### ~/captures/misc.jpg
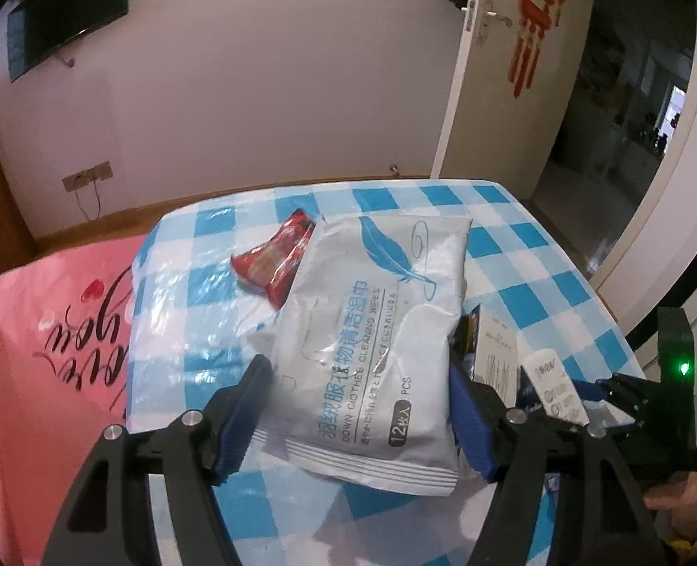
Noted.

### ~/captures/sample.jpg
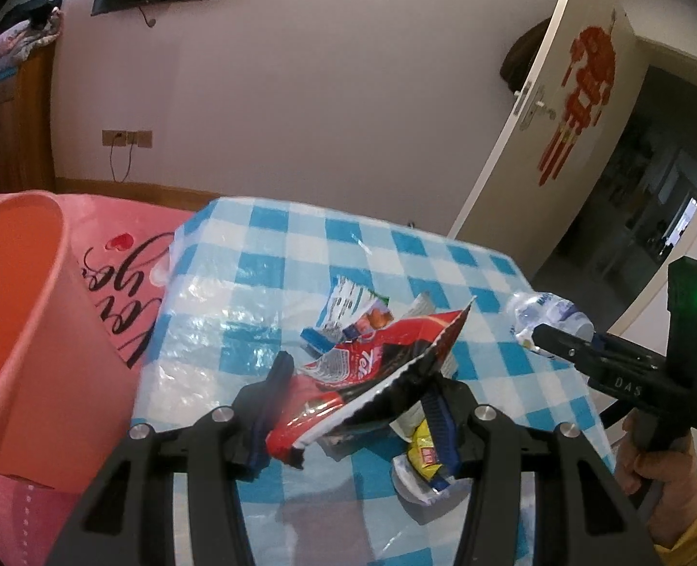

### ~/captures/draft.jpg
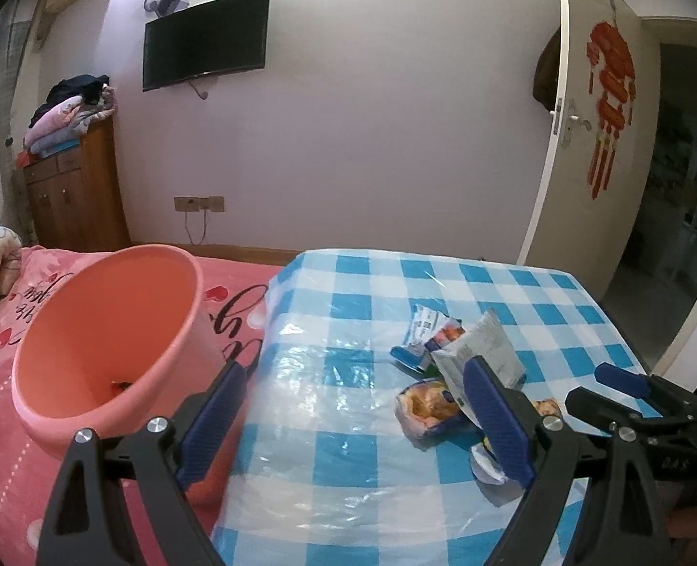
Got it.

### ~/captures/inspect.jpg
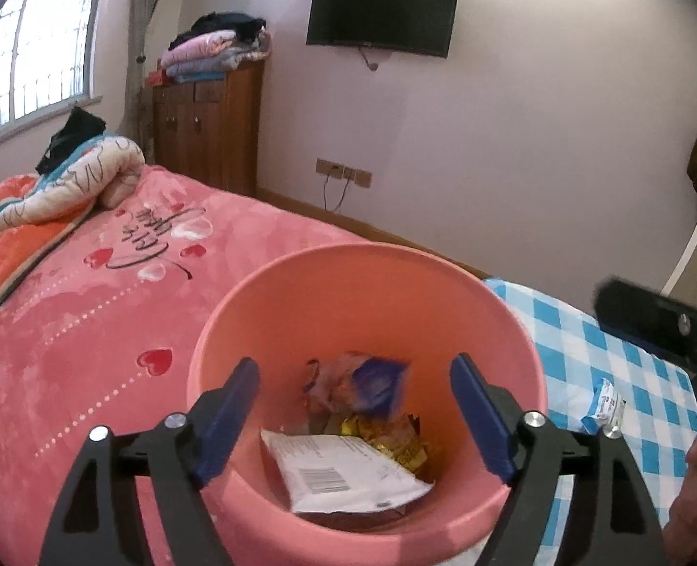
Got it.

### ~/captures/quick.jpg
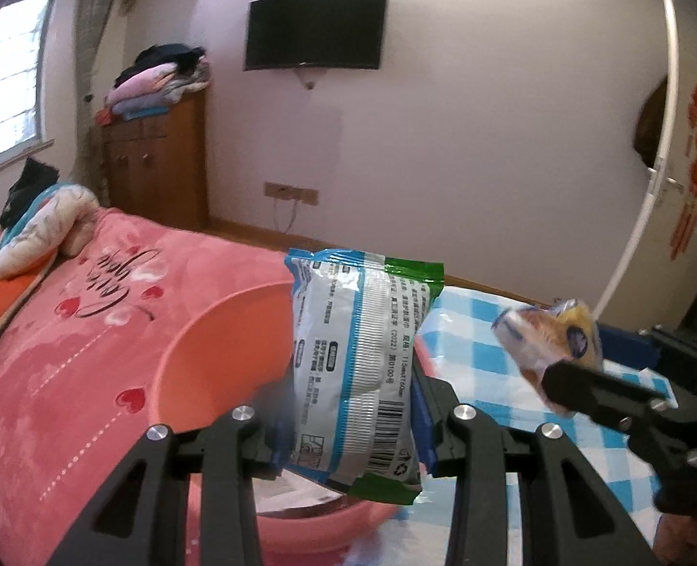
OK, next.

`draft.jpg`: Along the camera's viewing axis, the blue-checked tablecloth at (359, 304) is 42.0 centimetres out.
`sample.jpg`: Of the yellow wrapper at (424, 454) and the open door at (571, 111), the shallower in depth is the yellow wrapper.
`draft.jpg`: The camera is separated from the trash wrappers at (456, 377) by 25.6 centimetres.
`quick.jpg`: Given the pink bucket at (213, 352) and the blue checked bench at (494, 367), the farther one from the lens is the blue checked bench.
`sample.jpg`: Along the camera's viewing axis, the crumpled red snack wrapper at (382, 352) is 10.6 centimetres out.
